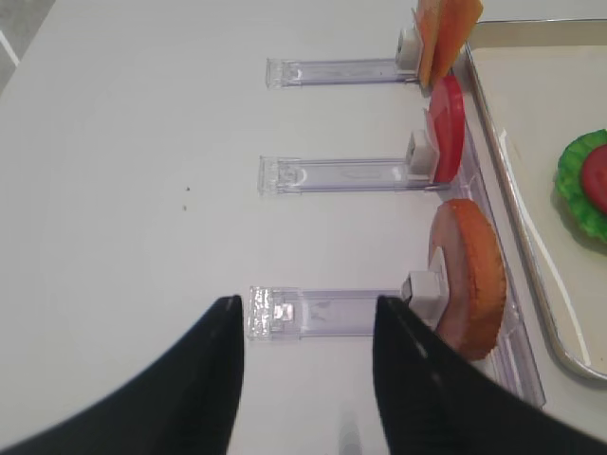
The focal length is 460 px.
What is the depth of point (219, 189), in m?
0.395
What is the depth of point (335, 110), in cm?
44.6
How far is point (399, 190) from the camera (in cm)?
38.8
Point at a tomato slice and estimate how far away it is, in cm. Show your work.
Position in the image: (448, 116)
Endpoints: (443, 78), (452, 179)
Size in pixels = sqrt((452 - 443)**2 + (179 - 78)**2) = 101 px
True size ~ 7.5 cm
Depth = focal length * true size / size in pixels = 460 * 7.5 / 101 = 34.2 cm
